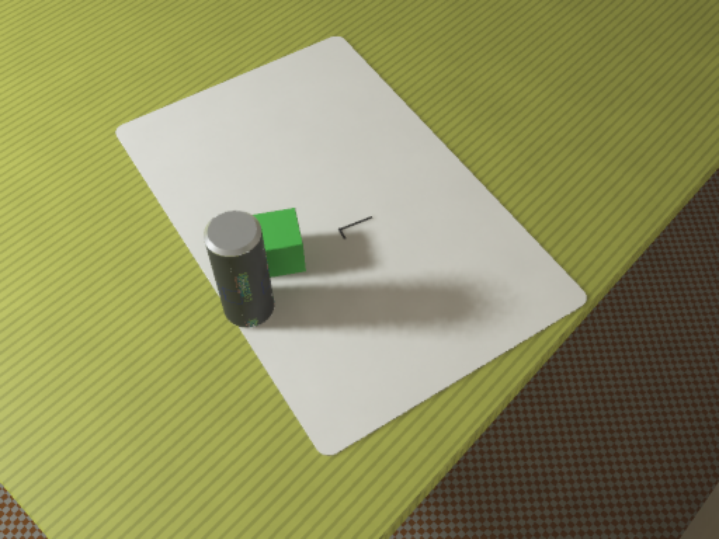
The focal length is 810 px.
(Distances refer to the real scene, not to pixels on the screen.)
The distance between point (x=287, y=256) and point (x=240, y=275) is 9.9 cm.
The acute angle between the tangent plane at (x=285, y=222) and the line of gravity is 90°.
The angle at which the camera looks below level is 55°.
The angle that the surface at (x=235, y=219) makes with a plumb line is 89°.
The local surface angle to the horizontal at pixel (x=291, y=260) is 90°.
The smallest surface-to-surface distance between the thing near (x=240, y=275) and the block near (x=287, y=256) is 1.0 cm.
